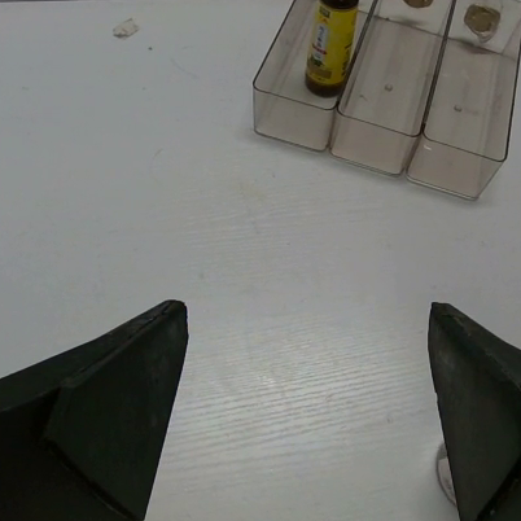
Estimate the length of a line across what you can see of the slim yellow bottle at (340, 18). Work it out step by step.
Physical size ≈ 3.5 cm
Edge pixels: (317, 14), (355, 21)
Size in pixels = √((355 − 317)² + (21 − 14)²) = 39 px
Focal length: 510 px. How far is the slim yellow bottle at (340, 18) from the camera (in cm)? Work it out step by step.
Distance from the camera = focal length × physical size ÷ size in pixels = 510 × 3.5 ÷ 39 = 45.8 cm
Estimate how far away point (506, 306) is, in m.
0.449
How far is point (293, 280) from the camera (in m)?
0.436
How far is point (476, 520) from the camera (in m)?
0.101
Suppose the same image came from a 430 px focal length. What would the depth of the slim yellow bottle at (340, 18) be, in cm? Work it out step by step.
Distance from the camera = focal length × physical size ÷ size in pixels = 430 × 3.5 ÷ 39 = 38.6 cm
